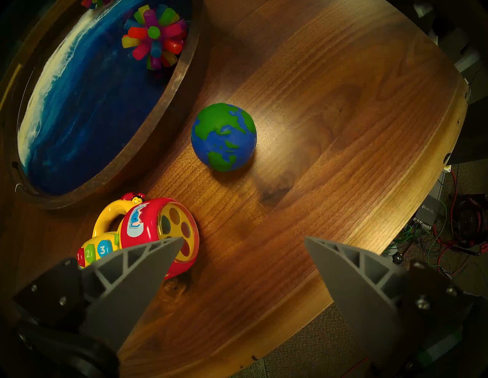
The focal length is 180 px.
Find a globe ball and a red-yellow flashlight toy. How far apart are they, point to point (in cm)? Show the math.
Globe ball: pixel (224, 137), depth ≈ 15.2 cm
Red-yellow flashlight toy: pixel (150, 232), depth ≈ 14.3 cm
Difference in the image plane ≈ 9.7 cm
Depth difference = 15.2 − 14.3 = 0.9 cm
Distance = √(difference in the image plane² + depth difference²) = √(9.7² + 0.9²) = 9.7 cm
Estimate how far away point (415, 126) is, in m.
0.20
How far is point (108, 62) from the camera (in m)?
0.22
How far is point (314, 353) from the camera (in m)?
0.92
